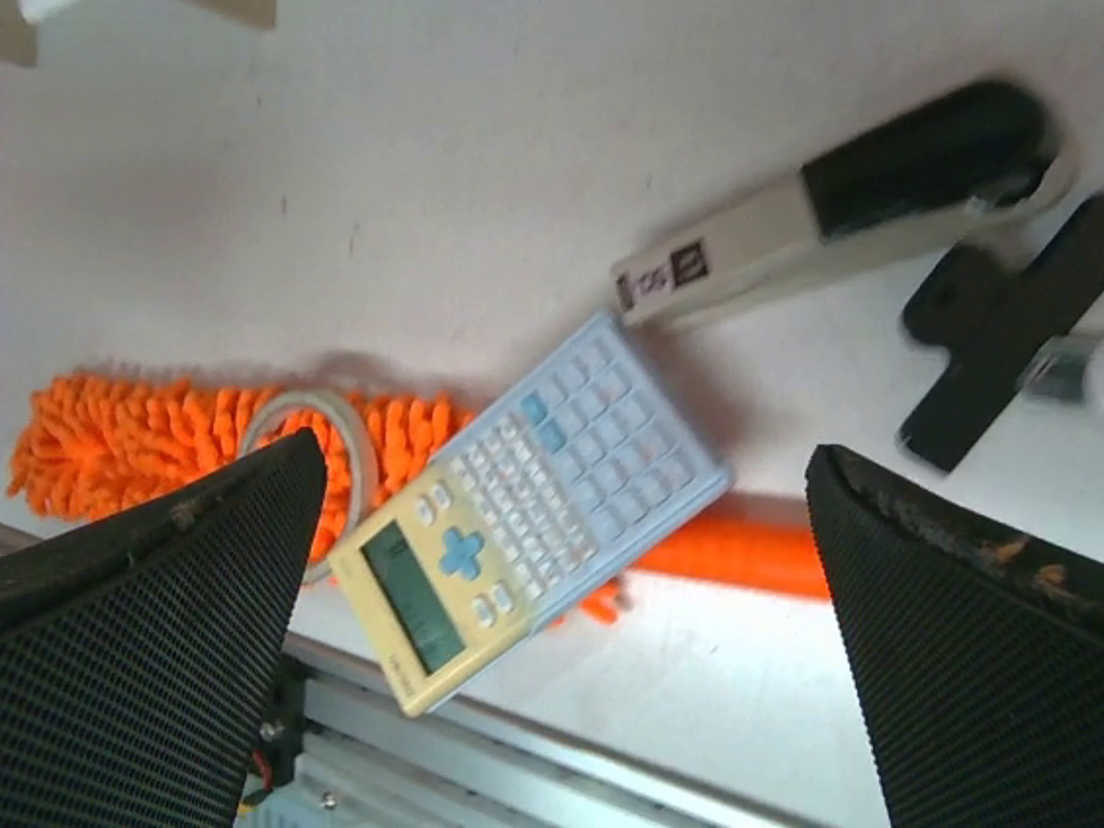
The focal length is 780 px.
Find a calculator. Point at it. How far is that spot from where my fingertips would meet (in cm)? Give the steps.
Where the fingertips would meet: pixel (565, 457), depth ≈ 14.9 cm
Calculator: pixel (586, 464), depth ≈ 28.4 cm
Forward = object depth − fingertip depth = 28.4 − 14.9 = 13.5 cm
Right of the fingertips ≈ 0.6 cm
Down from the fingertips ≈ 1.9 cm
Distance = √(forward² + right² + down²) = √(13.5² + 0.6² + 1.9²) = 13.6 cm
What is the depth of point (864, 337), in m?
0.274
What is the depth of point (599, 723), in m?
0.333
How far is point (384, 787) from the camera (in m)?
0.397
